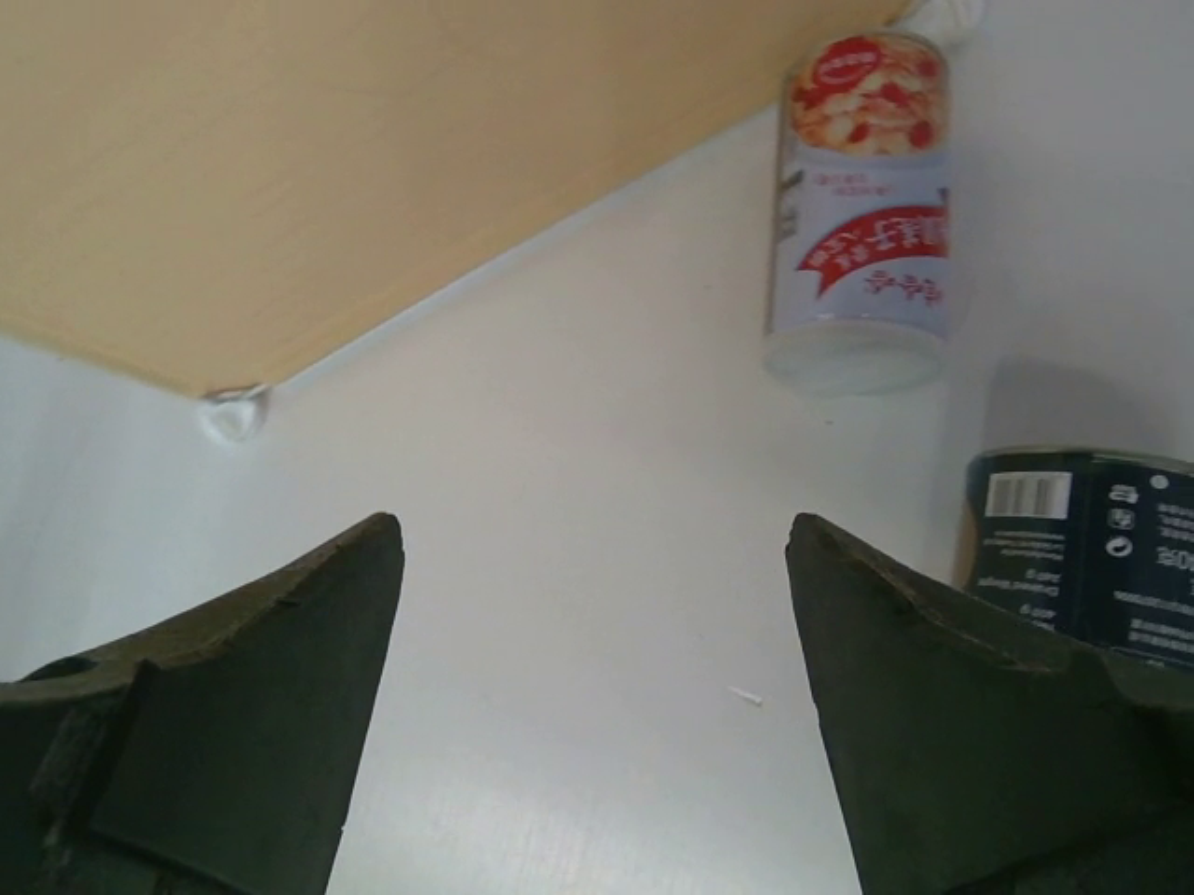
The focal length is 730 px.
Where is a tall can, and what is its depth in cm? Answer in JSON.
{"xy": [855, 321], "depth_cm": 24.1}
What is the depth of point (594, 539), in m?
0.319
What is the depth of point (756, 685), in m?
0.283
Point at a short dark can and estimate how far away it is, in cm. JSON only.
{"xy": [1075, 541], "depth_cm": 19.7}
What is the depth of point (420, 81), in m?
0.259
